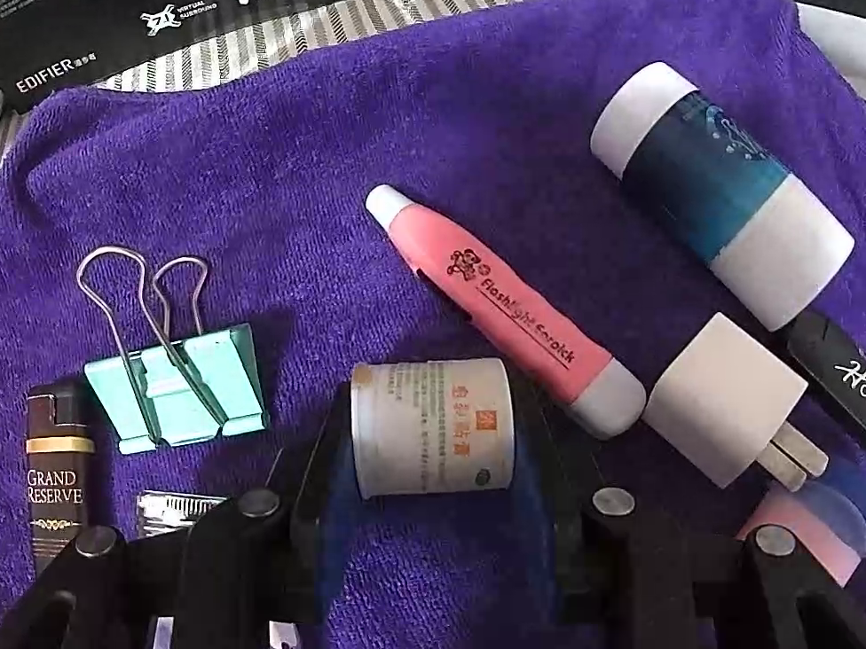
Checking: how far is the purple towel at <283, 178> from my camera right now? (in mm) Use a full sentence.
The distance between the lens and the purple towel at <283, 178> is 151 mm.
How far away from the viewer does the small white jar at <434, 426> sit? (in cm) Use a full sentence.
The estimated depth of the small white jar at <434, 426> from the camera is 10 cm.
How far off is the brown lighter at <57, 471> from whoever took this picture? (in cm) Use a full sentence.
Seen from the camera, the brown lighter at <57, 471> lies at a depth of 11 cm.
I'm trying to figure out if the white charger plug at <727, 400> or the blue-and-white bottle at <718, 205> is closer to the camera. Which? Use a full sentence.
From the camera's viewpoint, the closer of the white charger plug at <727, 400> and the blue-and-white bottle at <718, 205> is the white charger plug.
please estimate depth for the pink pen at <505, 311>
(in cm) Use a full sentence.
The camera is separated from the pink pen at <505, 311> by 13 cm.
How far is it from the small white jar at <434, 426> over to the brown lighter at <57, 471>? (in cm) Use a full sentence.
The direct distance between the small white jar at <434, 426> and the brown lighter at <57, 471> works out to 10 cm.
